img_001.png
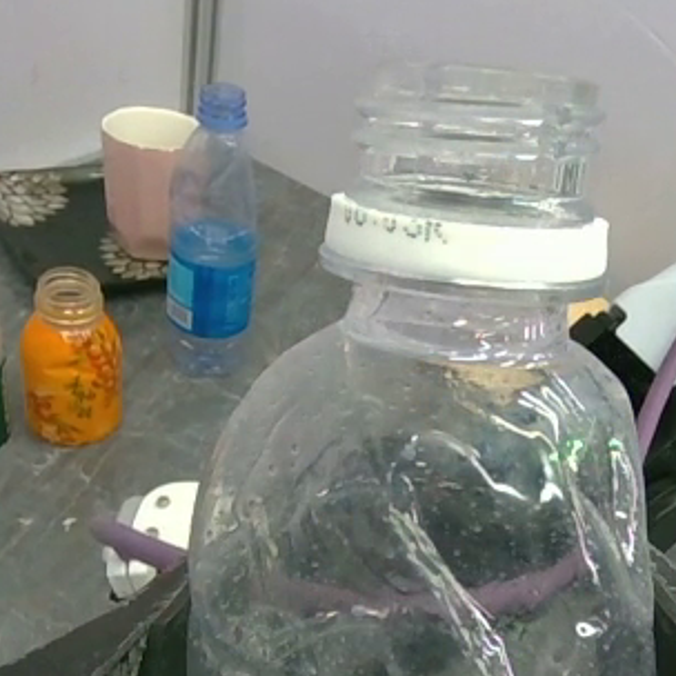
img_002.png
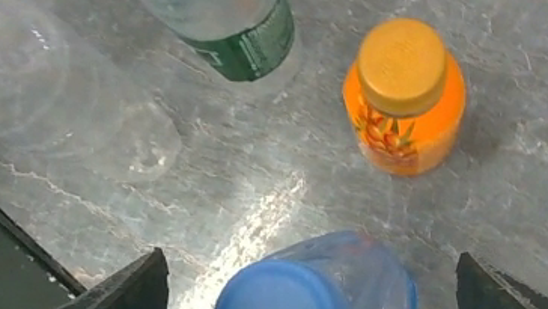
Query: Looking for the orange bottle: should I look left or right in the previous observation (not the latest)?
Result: left
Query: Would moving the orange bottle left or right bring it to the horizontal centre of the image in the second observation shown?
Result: left
